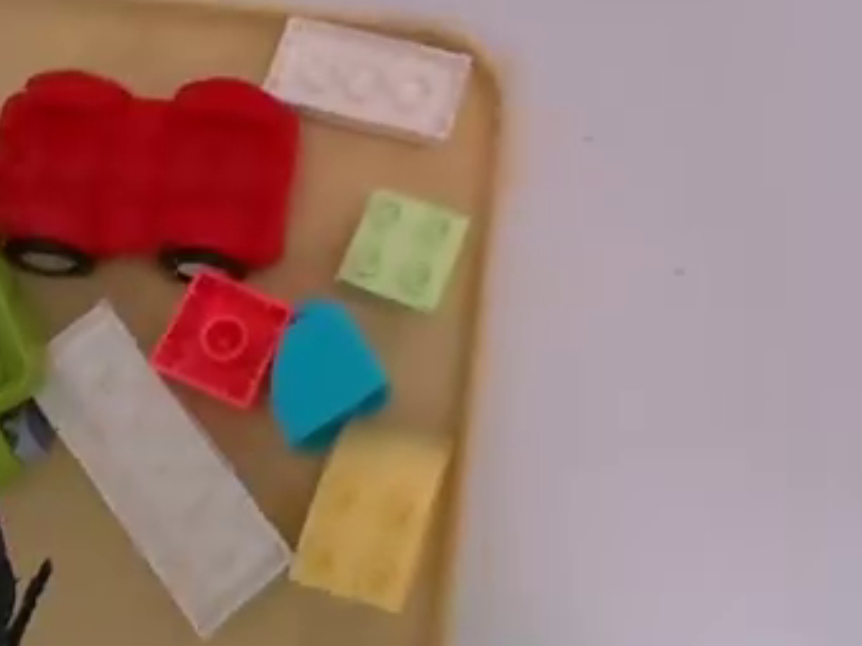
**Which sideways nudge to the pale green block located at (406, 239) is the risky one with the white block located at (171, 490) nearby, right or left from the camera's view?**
left

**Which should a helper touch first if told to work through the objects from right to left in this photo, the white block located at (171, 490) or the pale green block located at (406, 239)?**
the pale green block

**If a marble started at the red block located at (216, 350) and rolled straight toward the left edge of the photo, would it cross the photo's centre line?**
no

